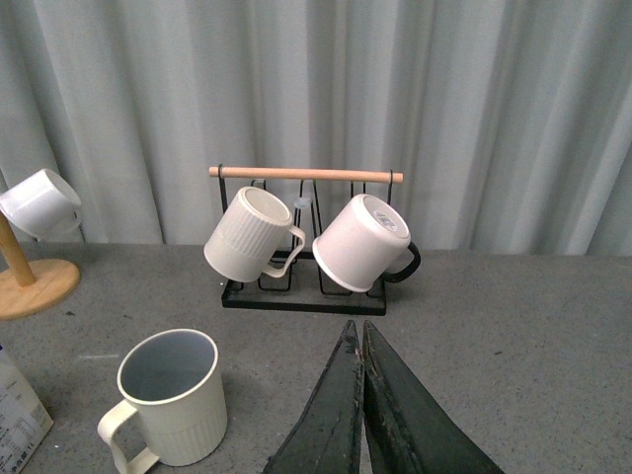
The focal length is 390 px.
estimated width of the smooth white mug located at (367, 236) (inches) ... 4.5
far object the wooden bar located at (229, 172) vs the smooth white mug located at (367, 236) ... wooden bar
the cup located at (170, 377) depth estimate (inches) ... 15.0
the cup located at (170, 377) to the wooden bar located at (229, 172) dist (inches) ... 10.2
